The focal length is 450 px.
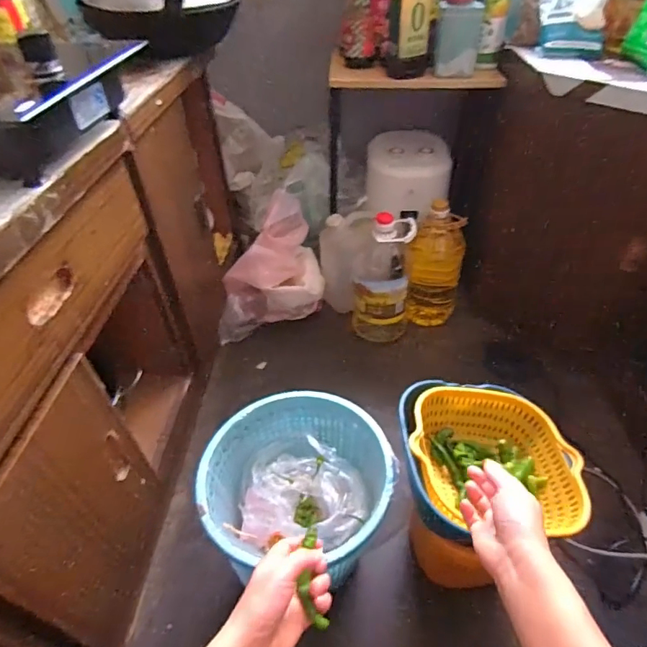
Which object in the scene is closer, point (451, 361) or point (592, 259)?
point (592, 259)

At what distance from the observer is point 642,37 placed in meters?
0.831

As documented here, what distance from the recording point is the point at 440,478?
67.6 centimetres

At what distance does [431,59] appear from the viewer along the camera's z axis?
103.1 cm

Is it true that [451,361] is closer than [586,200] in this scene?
No

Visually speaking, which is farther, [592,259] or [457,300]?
[457,300]

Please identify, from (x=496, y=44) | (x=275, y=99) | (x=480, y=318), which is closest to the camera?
(x=496, y=44)

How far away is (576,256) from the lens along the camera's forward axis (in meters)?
1.001

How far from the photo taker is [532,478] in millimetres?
672

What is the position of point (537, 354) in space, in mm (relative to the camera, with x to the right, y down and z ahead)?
(550, 82, 1109)

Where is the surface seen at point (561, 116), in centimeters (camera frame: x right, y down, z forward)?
(48.9, -42.3, 89.5)

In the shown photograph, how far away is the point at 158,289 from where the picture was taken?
900mm

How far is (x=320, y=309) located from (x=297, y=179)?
1.213ft

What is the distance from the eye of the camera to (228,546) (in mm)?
587

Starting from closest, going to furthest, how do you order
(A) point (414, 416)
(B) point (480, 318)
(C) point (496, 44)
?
(A) point (414, 416), (C) point (496, 44), (B) point (480, 318)

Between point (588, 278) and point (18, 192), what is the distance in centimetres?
106.3

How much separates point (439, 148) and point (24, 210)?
3.468 ft

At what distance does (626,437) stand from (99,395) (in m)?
1.001

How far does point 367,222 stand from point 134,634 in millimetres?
992

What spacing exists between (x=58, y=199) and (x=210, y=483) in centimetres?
43.1

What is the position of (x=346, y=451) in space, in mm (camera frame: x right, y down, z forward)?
(42, 227, 782)

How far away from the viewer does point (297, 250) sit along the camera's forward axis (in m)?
1.314

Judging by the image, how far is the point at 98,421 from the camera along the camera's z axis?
25.34 inches
